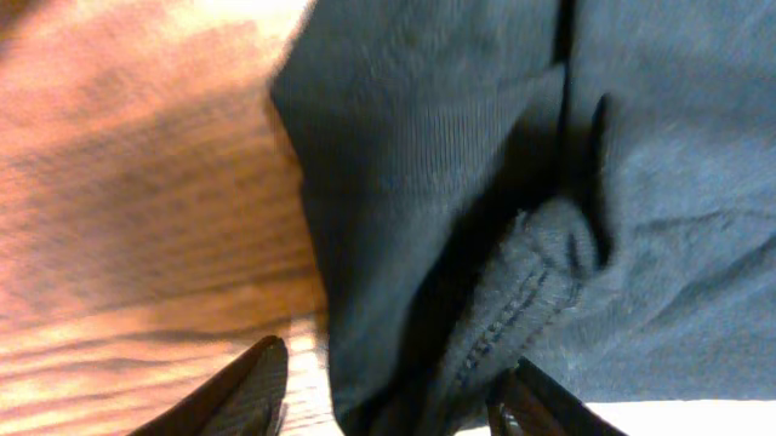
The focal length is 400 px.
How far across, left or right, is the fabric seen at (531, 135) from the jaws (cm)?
Right 3.5 cm.
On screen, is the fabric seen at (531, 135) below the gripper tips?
No.
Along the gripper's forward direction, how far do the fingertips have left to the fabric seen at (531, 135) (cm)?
Around 2.2 cm.
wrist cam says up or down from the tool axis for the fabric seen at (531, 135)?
Up.
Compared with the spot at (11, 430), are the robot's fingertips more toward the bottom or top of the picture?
Top.
